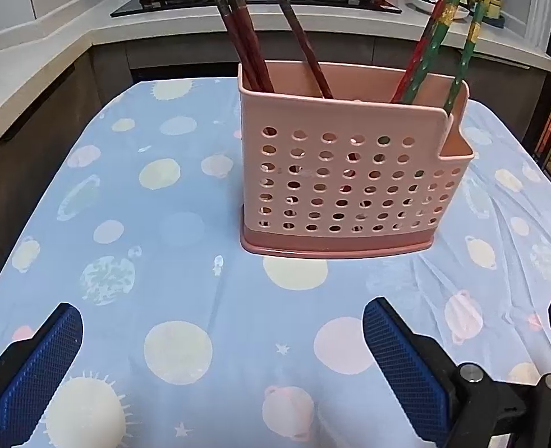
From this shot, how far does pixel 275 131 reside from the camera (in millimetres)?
214

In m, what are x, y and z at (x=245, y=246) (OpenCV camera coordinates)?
(-0.026, 0.020, 0.299)

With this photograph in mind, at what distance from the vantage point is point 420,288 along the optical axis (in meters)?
0.280

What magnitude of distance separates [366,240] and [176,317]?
169mm

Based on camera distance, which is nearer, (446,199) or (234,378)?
(234,378)

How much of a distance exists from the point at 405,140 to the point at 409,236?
11.0 centimetres

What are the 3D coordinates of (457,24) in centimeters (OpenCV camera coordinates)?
(54.2, -53.9, 76.1)

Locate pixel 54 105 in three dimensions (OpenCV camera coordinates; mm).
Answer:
(-425, -230, 544)

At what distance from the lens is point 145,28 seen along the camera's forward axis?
645 millimetres

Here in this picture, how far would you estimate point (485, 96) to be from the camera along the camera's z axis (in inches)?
32.71

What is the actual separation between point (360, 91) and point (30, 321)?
331mm

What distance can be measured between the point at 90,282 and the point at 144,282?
1.95 inches

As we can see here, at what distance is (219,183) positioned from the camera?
35.3cm

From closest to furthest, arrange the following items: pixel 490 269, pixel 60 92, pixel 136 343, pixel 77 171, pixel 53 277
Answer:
pixel 136 343 < pixel 53 277 < pixel 490 269 < pixel 77 171 < pixel 60 92

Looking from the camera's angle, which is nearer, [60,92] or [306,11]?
[60,92]

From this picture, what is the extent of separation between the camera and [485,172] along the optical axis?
400 mm

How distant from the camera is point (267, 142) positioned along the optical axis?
0.220m

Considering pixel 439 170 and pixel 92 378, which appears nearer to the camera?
pixel 92 378

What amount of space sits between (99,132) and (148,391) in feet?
1.165

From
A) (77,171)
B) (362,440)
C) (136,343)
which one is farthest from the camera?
(77,171)

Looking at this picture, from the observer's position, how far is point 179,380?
217mm

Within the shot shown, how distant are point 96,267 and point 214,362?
0.446 ft

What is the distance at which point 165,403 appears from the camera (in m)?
0.204
